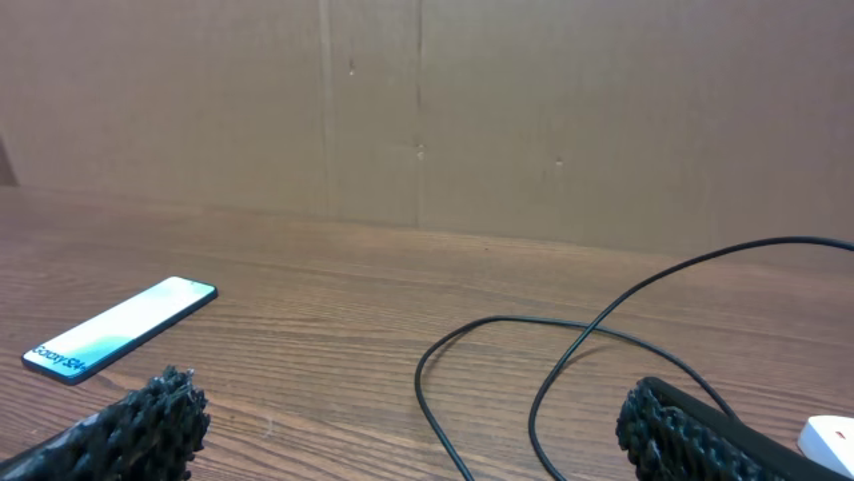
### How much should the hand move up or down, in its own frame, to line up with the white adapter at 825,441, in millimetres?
down: 161 millimetres

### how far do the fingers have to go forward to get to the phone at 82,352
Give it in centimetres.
roughly 23.0 centimetres

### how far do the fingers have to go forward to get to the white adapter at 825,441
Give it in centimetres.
roughly 12.6 centimetres

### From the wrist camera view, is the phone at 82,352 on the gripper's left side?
yes

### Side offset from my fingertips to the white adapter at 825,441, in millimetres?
right: 256 millimetres

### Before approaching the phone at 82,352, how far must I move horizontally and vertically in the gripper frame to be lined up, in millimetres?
left: 304 millimetres and down: 178 millimetres

